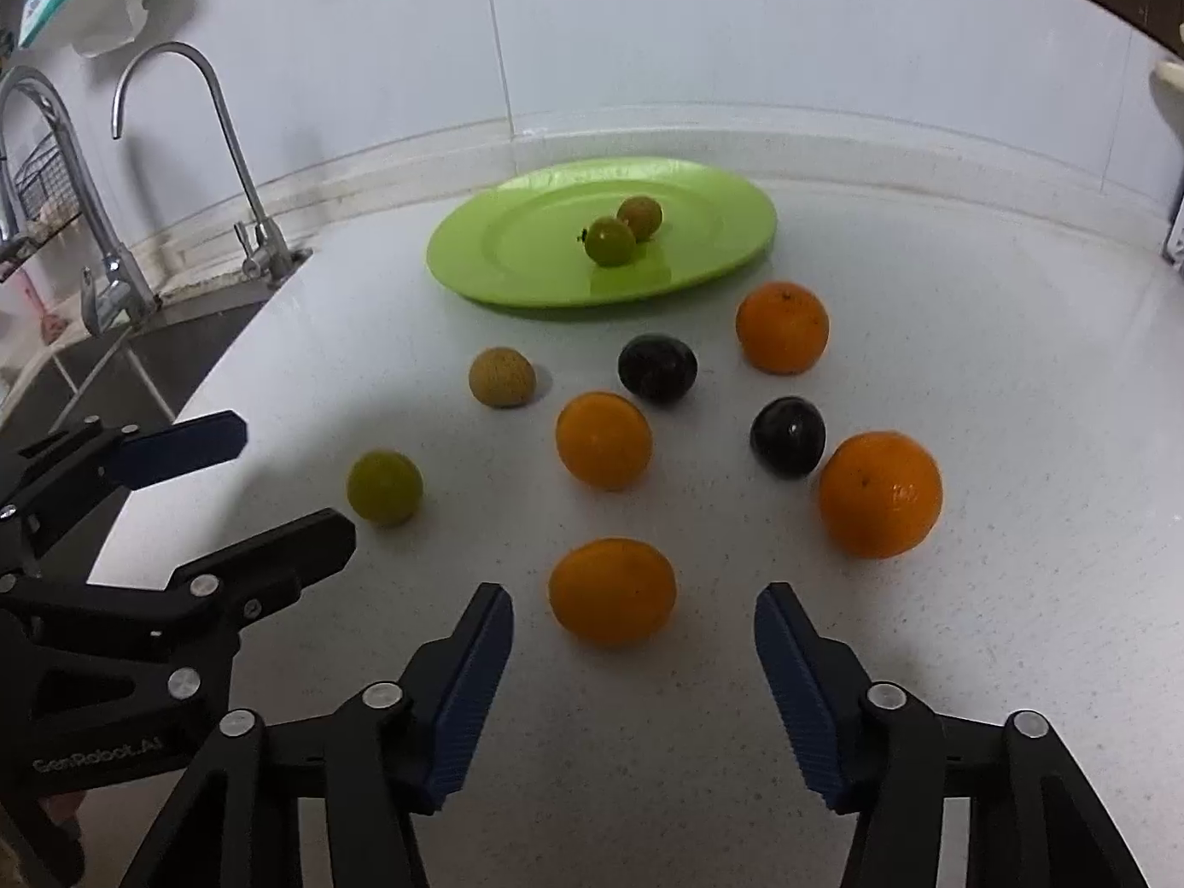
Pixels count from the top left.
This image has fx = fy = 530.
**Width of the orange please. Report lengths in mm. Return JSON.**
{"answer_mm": 35}

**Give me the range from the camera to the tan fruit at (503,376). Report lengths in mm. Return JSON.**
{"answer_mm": 204}

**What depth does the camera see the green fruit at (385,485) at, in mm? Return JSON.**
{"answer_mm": 169}

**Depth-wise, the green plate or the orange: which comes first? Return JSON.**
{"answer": "orange"}

